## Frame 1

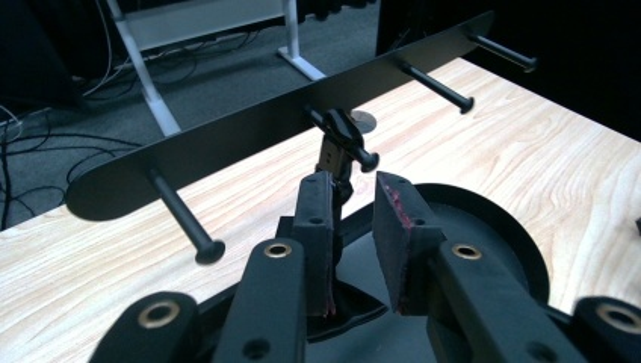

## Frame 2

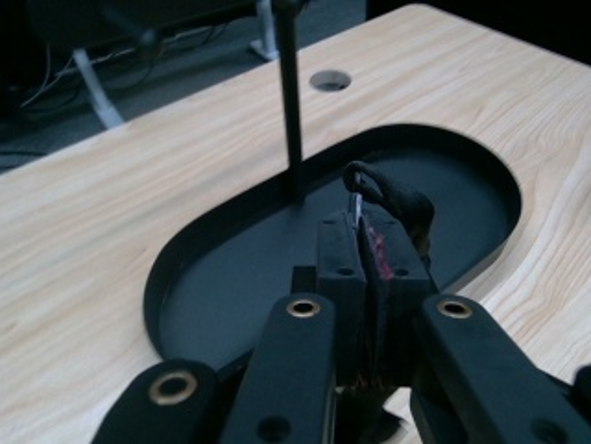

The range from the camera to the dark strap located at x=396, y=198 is 127 mm.
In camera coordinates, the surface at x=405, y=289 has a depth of 78 mm.
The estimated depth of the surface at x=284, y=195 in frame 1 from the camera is 348 mm.
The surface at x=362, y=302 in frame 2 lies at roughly 80 mm from the camera.
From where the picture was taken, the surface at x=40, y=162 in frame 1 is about 1286 mm away.
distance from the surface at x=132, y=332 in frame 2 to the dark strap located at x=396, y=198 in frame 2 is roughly 223 mm
